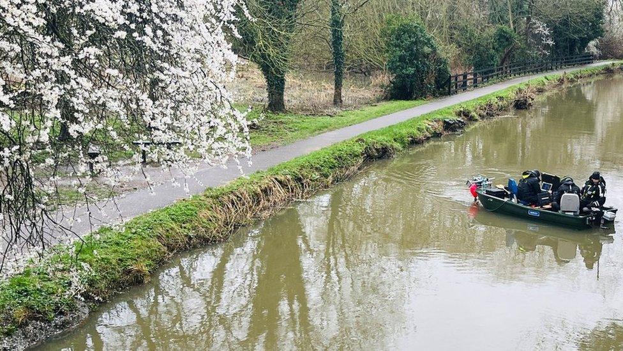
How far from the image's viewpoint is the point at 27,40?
4.38 m

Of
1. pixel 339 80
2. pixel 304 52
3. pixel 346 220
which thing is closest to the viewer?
pixel 346 220

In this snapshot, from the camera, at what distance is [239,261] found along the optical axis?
9.46 metres

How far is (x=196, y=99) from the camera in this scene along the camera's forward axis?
6238 mm

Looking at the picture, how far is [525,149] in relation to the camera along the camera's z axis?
17500 mm

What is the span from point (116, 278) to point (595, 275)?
713 centimetres

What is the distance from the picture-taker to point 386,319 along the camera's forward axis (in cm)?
753

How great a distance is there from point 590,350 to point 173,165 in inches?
206

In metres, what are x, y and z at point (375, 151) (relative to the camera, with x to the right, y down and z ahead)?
(1.74, -0.66, 15.92)

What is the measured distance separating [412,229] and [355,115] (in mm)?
9534

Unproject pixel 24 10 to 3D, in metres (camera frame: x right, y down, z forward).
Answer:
(-2.18, -1.25, 4.47)

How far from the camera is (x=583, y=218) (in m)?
10.7

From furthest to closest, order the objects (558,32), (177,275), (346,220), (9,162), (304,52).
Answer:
1. (558,32)
2. (304,52)
3. (346,220)
4. (177,275)
5. (9,162)

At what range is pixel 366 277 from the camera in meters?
8.87

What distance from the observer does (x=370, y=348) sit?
6938 millimetres

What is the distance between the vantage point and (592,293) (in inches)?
330

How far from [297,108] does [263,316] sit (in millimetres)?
13109

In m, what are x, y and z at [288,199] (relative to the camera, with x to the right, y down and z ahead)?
(-0.49, 0.49, 12.23)

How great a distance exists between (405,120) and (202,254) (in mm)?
11133

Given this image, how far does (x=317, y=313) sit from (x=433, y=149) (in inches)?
427

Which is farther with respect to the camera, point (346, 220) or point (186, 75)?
point (346, 220)

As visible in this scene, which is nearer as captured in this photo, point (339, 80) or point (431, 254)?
point (431, 254)

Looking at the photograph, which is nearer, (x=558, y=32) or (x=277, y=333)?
(x=277, y=333)
